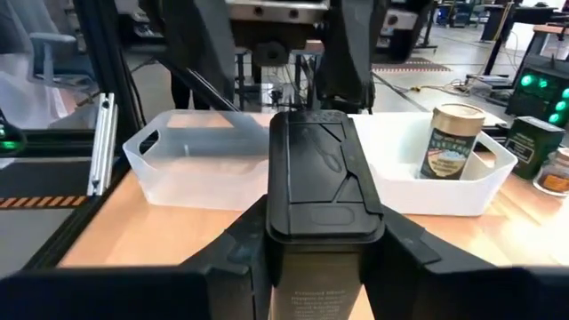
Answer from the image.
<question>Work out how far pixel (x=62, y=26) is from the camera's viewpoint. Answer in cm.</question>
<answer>I'd estimate 229 cm.</answer>
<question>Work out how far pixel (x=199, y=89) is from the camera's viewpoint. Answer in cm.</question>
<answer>I'd estimate 44 cm.</answer>
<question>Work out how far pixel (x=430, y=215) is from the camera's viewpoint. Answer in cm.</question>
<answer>I'd estimate 36 cm.</answer>
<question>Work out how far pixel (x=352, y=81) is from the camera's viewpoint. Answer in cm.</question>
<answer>I'd estimate 11 cm.</answer>
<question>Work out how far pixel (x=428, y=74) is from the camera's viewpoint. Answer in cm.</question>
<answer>I'd estimate 414 cm.</answer>
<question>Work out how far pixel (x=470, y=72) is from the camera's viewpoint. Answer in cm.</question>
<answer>I'd estimate 389 cm.</answer>
